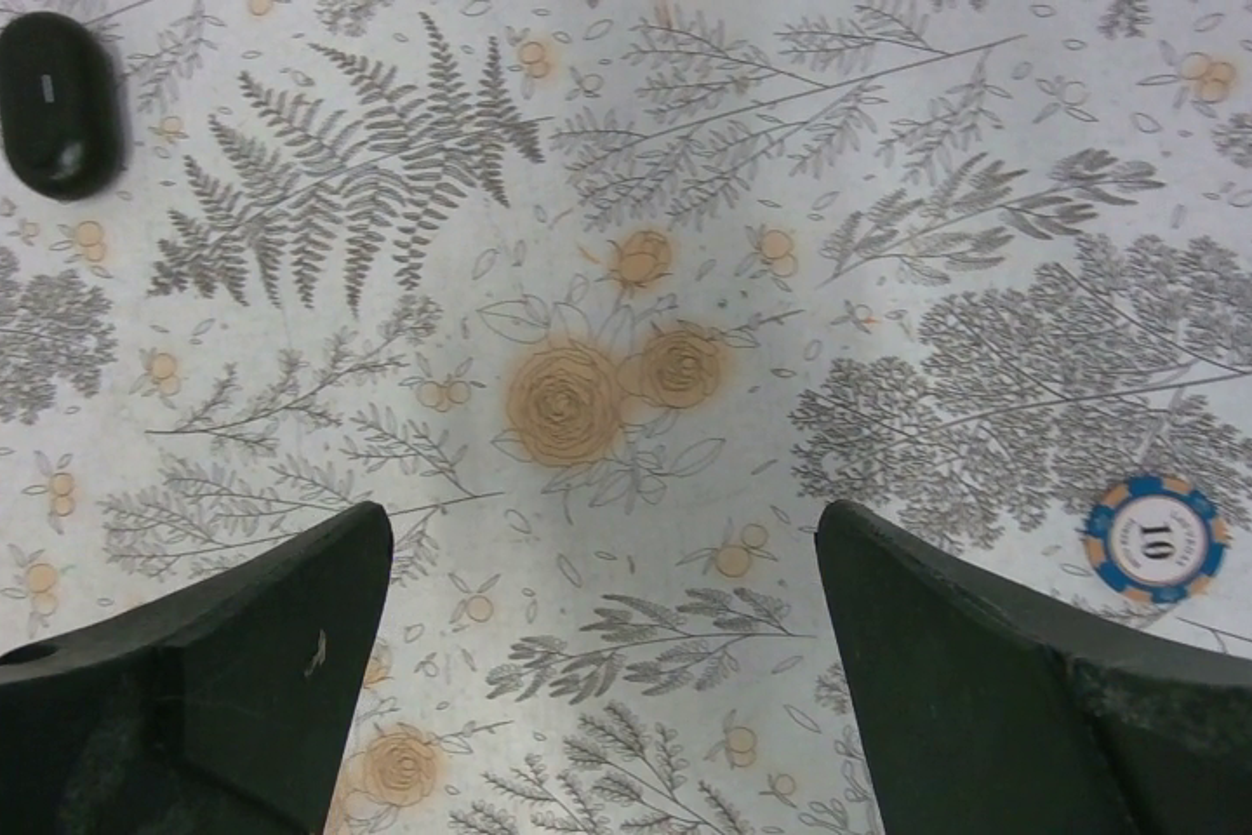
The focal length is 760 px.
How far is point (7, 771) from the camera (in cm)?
5.6
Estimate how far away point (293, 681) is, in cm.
10.4
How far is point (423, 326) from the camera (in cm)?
26.8
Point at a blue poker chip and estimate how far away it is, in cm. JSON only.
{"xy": [1155, 540], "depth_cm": 23.5}
